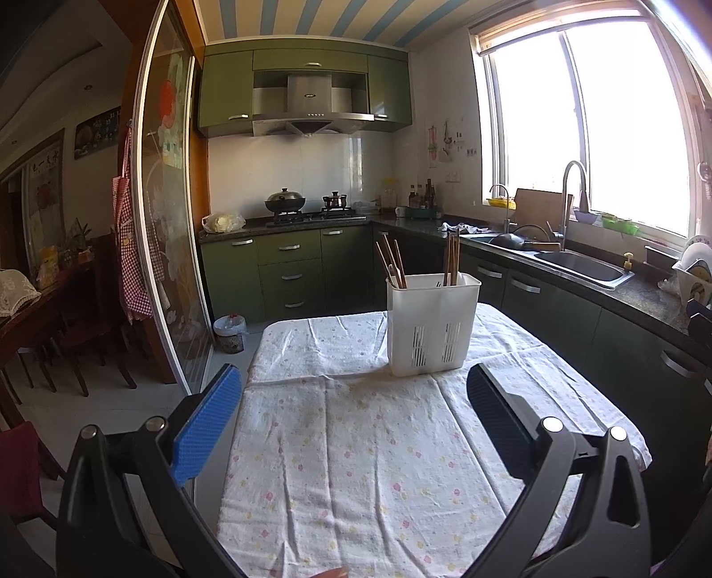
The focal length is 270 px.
What's the z-distance of the flowered cloth at pixel 356,445 from the camera in mm?
Answer: 304
Estimate the distance between the camera and the sink at pixel 583,267. Report lengths in mm.
Answer: 861
If I'm looking through this camera, how far away is the pale spoon at pixel 393,274 in mm?
Answer: 432
How distant is the white slotted utensil holder at pixel 430,325 from the wok at pixel 285,203 in mm?
Answer: 1787
Give the depth of the white slotted utensil holder at pixel 430,325 relative to the camera. Report lengths in mm.
Answer: 399
What's the distance from my viewpoint to the wok at pixel 285,203 in mm?
Answer: 1921
Hey, which is nearer the camera, the small bin at pixel 229,331 or the spot at 569,169?
Answer: spot at 569,169
Calculate the distance from the sink at pixel 583,267 to the flowered cloth at pixel 356,445. Report lengths in mm.
Answer: 1163
